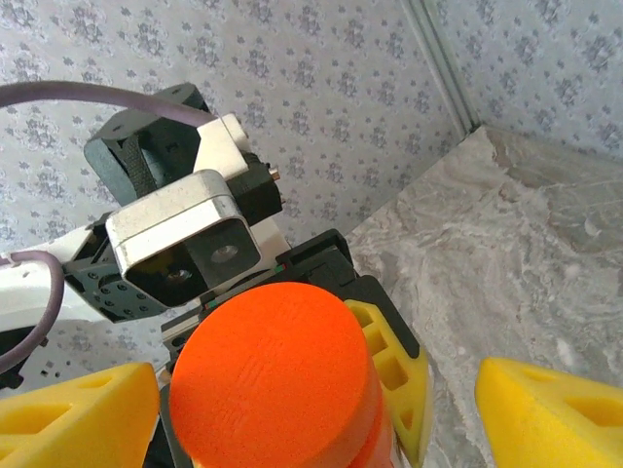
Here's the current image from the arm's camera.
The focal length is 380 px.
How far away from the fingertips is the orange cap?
15 millimetres
